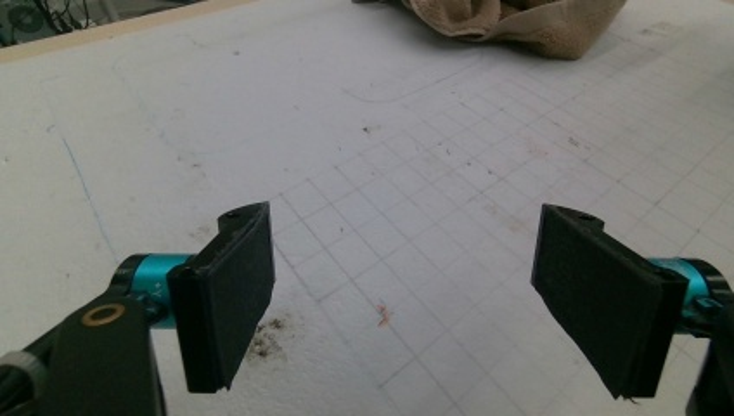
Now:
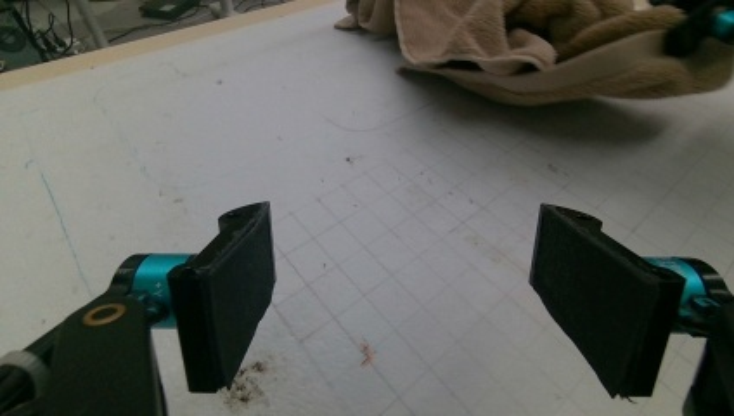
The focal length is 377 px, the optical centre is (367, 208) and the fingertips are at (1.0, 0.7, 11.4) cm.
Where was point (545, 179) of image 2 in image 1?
[566, 152]
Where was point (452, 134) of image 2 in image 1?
[471, 107]
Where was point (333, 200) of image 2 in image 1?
[350, 167]
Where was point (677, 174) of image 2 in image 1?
[704, 149]
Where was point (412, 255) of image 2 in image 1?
[430, 222]
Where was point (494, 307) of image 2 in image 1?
[512, 274]
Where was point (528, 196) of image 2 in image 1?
[548, 168]
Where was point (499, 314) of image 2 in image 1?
[517, 281]
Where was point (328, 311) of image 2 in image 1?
[345, 273]
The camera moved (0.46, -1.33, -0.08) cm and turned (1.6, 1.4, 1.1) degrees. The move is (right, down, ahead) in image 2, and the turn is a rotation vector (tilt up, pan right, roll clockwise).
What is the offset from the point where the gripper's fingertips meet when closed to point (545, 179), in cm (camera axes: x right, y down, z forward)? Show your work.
Match in image 1: (566, 152)
Lens distortion: small
Corrected for the turn = (566, 152) rotated by (-1.6, -1.4, -1.1) degrees = (553, 160)
Parallax in y = 160 − 179 = -19 px
Pixels from centre = 160 − 208 = -48 px
Depth = (focal length × move down − pixels from centre × move ahead) / parallax = (377 × (-1.33) − (-48) × (-0.08)) / (-19) = (-501.41 − 3.84) / (-19) = -505.25 / (-19) = 26.6 cm
Right of the camera ≈ 12.7 cm
Down from the camera ≈ -2.1 cm
Offset = (right, down, depth) − fingertips = (12.7, -2.1, 26.6) − (1.0, 0.7, 11.4) = (11.7, -2.8, 15.2) cm
Would closing now pinch that exact spot? no
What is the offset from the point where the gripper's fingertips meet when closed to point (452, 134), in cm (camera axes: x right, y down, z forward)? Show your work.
Match in image 1: (471, 107)
Lens distortion: small
Corrected for the turn = (471, 107) rotated by (-1.6, -1.4, -1.1) degrees = (459, 117)
Parallax in y = 117 − 134 = -17 px
Pixels from centre = 117 − 208 = -91 px
Depth = (focal length × move down − pixels from centre × move ahead) / parallax = (377 × (-1.33) − (-91) × (-0.08)) / (-17) = (-501.41 − 7.28) / (-17) = -508.69 / (-17) = 29.9 cm
Right of the camera = (x − centre x) × depth / focal length = (452 − 367) × 29.9 / 377 = 6.7 cm
Down from the camera = (y − centre y) × depth / focal length = (134 − 208) × 29.9 / 377 = -5.9 cm
Offset = (right, down, depth) − fingertips = (6.7, -5.9, 29.9) − (1.0, 0.7, 11.4) = (5.7, -6.6, 18.5) cm
Would closing now pinch that exact spot? no
